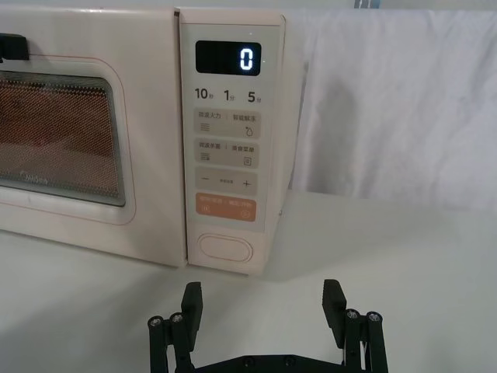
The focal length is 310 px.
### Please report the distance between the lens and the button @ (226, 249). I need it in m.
0.309 m from the camera.

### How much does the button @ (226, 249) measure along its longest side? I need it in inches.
It measures roughly 2.2 in.

